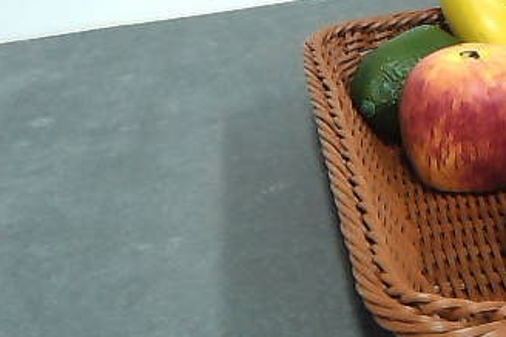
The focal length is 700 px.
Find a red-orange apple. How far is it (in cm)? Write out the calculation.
Position in the image: (469, 101)
Endpoints: (470, 44), (470, 190)
Size in pixels = 190 - 44 = 146 px
Physical size ≈ 7.2 cm
Depth = focal length × physical size / size in pixels = 700 × 7.2 / 146 = 34.5 cm
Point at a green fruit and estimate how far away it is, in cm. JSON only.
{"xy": [377, 82], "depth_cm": 38.5}
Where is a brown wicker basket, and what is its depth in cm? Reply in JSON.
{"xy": [438, 282], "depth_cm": 30.5}
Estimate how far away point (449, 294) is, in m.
0.298
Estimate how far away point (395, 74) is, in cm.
38.2
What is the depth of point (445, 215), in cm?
34.5
